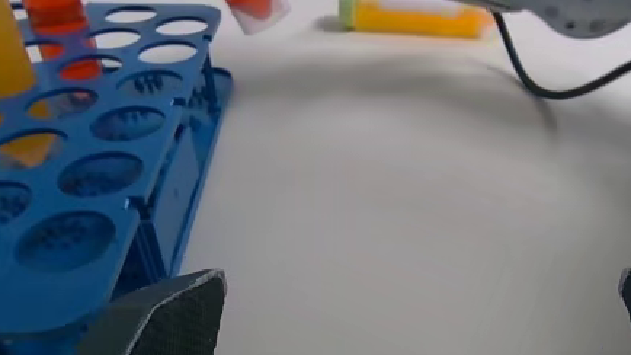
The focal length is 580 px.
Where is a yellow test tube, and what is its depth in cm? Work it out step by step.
Pixel: (407, 10)
Edge pixels: (339, 3), (489, 22)
Size in the image = sqrt((489 - 339)^2 + (22 - 3)^2) = 151 px
Physical size ≈ 11.1 cm
Distance = focal length * physical size / size in the image = 580 * 11.1 / 151 = 42.6 cm
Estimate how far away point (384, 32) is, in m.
0.43
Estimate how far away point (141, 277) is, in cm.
20.4
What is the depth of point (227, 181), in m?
0.28
